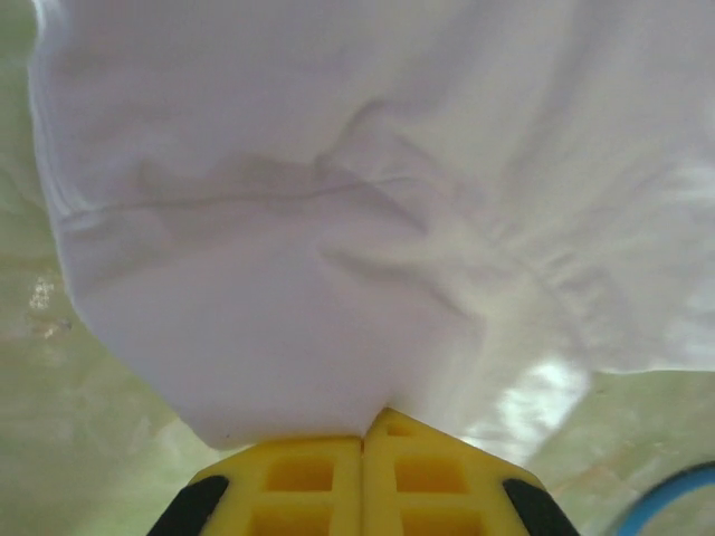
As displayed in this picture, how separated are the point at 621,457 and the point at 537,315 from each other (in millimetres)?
121

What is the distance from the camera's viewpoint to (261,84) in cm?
13.7

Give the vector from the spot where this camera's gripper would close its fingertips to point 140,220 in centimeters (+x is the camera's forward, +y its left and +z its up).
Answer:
(3.6, 6.6, 4.4)

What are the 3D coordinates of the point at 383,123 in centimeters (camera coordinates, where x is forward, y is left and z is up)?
(15.1, -0.9, 5.0)

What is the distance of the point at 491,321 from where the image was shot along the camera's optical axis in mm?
188

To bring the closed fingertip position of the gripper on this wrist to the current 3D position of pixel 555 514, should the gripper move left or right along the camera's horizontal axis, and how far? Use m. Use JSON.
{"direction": "right", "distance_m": 0.024}

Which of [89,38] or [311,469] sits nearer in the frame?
[311,469]

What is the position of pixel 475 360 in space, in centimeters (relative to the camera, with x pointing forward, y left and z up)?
(18.9, -5.1, -4.0)

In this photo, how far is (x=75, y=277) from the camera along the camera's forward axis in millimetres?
126

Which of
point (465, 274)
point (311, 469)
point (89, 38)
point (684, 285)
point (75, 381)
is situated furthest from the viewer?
point (684, 285)

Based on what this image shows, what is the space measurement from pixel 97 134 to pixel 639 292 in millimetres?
234

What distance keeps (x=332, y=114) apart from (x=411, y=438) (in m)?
0.108

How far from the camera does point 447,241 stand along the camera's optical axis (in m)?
0.171

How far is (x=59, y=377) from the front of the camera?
0.147 m

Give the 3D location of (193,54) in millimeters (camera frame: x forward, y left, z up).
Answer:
(129, 49, 63)

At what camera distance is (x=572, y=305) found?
20.0 cm

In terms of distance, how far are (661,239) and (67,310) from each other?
245 millimetres

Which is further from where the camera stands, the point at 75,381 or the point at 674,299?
the point at 674,299

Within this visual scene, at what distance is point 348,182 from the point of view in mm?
156

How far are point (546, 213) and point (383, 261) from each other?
0.075 meters

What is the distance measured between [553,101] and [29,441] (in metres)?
0.226

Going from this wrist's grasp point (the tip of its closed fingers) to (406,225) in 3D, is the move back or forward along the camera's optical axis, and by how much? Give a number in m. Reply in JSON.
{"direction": "forward", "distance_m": 0.067}

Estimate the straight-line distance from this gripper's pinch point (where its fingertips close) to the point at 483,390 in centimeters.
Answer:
11.6

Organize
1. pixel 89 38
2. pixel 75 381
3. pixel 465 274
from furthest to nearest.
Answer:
1. pixel 465 274
2. pixel 75 381
3. pixel 89 38

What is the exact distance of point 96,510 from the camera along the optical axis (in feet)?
0.546

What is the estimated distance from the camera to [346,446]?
75mm
